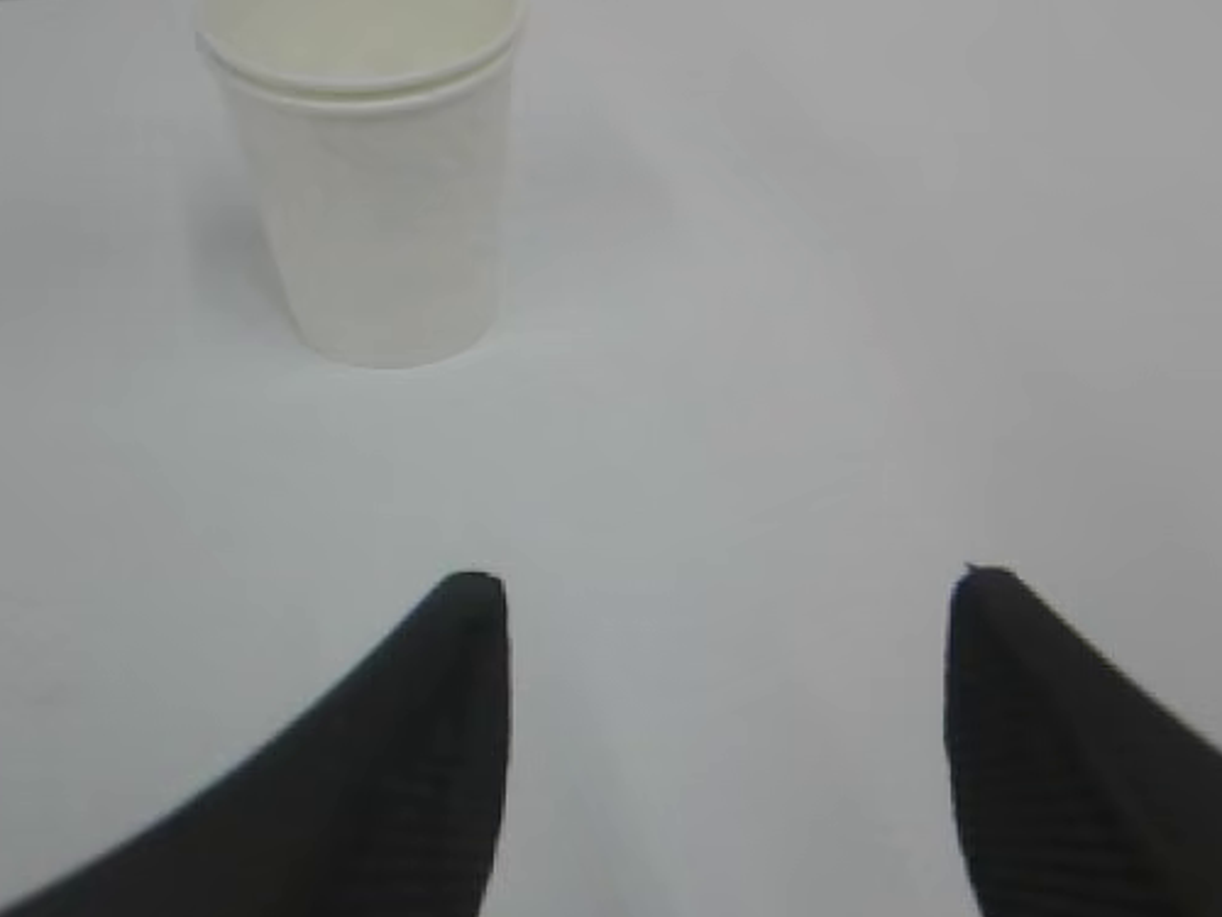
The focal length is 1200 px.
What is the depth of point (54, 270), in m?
0.324
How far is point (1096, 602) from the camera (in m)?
0.270
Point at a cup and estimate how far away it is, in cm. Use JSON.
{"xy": [360, 52], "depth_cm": 28.9}
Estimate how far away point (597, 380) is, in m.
0.310
